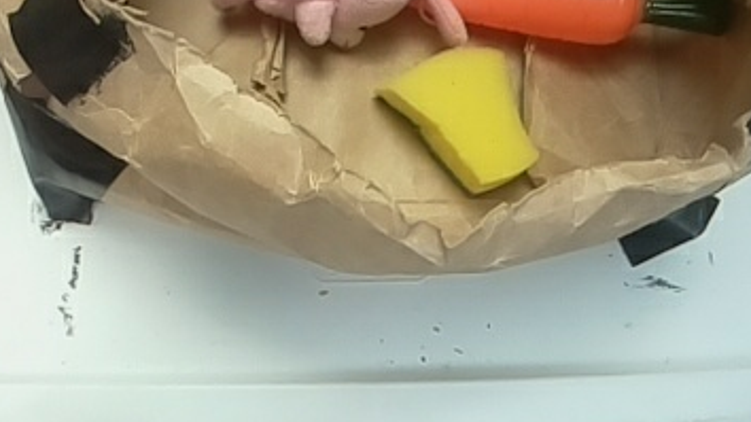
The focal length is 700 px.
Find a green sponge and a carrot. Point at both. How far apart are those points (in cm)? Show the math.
Green sponge: pixel (465, 113), depth ≈ 26.3 cm
Carrot: pixel (539, 1), depth ≈ 26.3 cm
Difference across the image ≈ 5.3 cm
Depth difference = 26.3 - 26.3 = 0.0 cm
Total distance = √(difference across the image² + depth difference²) = √(5.3² + 0.0²) = 5.3 cm
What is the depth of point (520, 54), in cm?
28.6
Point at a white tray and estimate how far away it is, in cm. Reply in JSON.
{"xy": [359, 338], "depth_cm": 28.2}
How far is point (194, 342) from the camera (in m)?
0.284
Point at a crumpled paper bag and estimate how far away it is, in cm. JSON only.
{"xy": [255, 177], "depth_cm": 16.5}
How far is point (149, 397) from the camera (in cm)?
28.3
